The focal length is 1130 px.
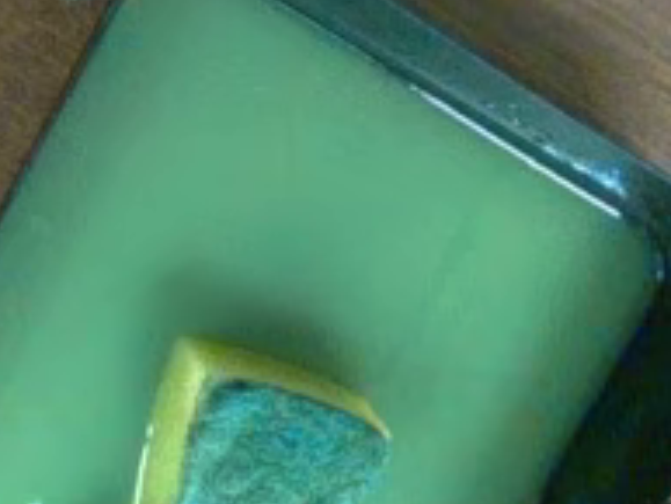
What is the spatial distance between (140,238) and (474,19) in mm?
108

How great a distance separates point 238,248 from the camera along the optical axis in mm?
298

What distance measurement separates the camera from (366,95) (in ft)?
0.99

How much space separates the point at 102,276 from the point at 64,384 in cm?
3.0

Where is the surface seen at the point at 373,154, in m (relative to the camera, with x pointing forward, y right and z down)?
(0.306, 0.009, -0.026)

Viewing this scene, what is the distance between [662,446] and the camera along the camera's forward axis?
0.32 metres

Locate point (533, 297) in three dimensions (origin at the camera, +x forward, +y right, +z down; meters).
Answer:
(0.332, 0.052, 0.012)

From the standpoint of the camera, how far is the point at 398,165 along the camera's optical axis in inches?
12.18

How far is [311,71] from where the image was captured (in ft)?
0.97

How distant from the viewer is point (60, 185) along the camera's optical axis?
0.28 m

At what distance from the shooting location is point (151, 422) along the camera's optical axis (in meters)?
0.30

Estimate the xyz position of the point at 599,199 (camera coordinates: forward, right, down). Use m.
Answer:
(0.332, 0.070, -0.015)

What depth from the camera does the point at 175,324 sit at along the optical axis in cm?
29.6

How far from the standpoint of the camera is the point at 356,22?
0.29 metres
